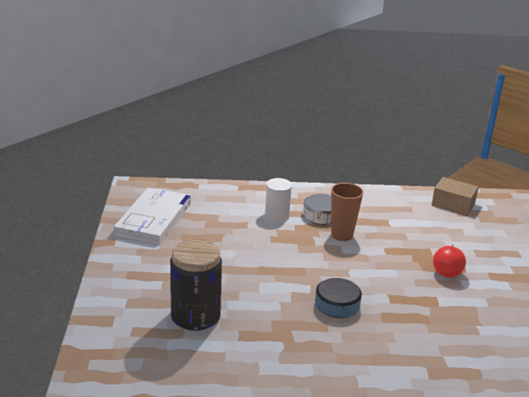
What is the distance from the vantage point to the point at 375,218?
1.717m

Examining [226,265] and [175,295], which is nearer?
[175,295]

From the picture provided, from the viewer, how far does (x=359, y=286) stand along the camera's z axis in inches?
58.69

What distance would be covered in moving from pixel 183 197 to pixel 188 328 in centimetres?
43.6

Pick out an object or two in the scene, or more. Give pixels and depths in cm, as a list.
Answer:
- box [152, 216]: 163.3 cm
- cylinder [278, 200]: 165.4 cm

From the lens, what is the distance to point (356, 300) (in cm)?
139.7

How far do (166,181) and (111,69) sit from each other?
2754 millimetres

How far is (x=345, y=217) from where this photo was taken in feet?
5.230

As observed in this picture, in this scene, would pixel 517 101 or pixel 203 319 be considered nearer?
pixel 203 319

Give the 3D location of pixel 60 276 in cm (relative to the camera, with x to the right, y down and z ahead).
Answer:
(-81.1, 31.1, 305.7)

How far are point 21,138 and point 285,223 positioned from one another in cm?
277.4

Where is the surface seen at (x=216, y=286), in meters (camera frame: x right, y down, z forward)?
(-0.083, 0.151, 1.320)

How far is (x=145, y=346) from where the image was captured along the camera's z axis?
130.8 cm

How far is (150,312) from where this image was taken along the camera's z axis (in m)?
1.390

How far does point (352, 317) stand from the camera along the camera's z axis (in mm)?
1407

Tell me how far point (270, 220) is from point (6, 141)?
2718 millimetres

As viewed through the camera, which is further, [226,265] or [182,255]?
[226,265]

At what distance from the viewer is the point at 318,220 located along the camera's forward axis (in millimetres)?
1674
